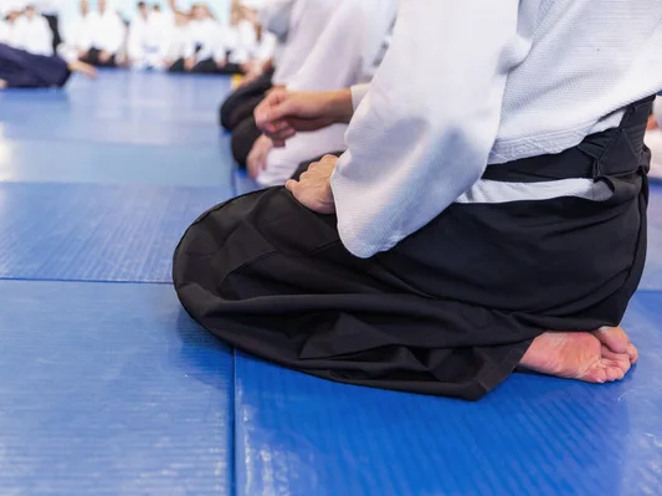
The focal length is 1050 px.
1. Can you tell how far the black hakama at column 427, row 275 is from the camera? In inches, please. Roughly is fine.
55 in
